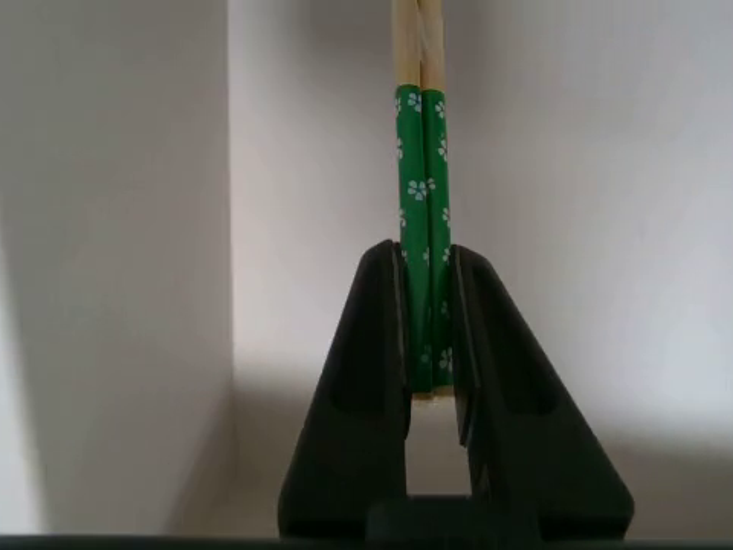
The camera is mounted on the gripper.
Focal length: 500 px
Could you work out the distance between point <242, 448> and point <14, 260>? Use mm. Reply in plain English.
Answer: In the real scene, point <242, 448> and point <14, 260> are separated by 210mm, point to point.
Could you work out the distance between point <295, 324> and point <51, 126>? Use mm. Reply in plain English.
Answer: In the real scene, point <295, 324> and point <51, 126> are separated by 159mm, point to point.
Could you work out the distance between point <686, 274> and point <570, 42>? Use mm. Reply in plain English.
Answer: In the real scene, point <686, 274> and point <570, 42> are separated by 120mm, point to point.
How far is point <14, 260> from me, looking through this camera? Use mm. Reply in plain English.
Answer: Along the camera's viewing axis, point <14, 260> is 133mm out.
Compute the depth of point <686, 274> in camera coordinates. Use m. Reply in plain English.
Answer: In this image, the depth of point <686, 274> is roughly 0.228m.
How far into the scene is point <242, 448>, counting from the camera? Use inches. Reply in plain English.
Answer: Point <242, 448> lies at roughly 12.2in from the camera.
